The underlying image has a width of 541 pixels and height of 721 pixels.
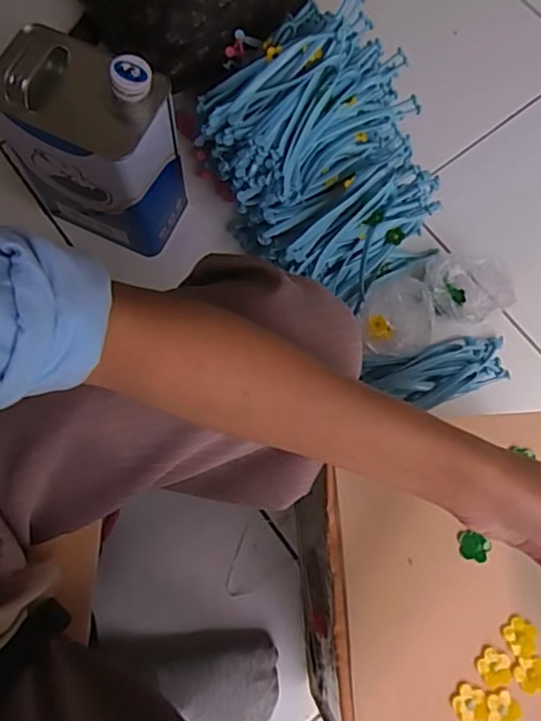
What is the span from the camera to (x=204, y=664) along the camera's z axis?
0.61 metres

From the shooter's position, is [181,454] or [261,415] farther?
[181,454]

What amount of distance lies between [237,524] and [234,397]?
1.394 ft

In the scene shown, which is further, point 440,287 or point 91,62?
point 440,287

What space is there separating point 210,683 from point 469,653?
0.28m

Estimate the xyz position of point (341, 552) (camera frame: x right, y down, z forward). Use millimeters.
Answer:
(51, 137, 449)

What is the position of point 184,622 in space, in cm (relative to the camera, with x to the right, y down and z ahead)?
(-9.4, 27.4, 65.2)

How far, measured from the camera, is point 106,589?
2.171 ft

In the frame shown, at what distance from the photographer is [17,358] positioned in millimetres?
248

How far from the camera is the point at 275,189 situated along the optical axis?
661 mm

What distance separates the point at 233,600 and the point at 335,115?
0.56m

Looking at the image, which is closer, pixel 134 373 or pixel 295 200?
pixel 134 373

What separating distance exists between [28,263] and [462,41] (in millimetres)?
818

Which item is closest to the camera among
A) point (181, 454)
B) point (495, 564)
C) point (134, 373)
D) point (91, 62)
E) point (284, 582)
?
point (134, 373)

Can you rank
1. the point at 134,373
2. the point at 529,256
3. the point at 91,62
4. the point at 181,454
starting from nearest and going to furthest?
1. the point at 134,373
2. the point at 181,454
3. the point at 91,62
4. the point at 529,256

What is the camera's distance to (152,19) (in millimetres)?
664

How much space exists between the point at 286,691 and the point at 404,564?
11.07 inches

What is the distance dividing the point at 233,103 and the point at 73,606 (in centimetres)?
53.4

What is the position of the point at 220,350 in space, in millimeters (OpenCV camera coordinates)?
(-26, -7, 295)

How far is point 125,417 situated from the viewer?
1.223 ft

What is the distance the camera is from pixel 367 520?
17.83 inches

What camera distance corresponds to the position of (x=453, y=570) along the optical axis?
453 mm

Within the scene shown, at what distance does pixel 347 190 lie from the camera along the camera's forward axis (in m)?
0.66
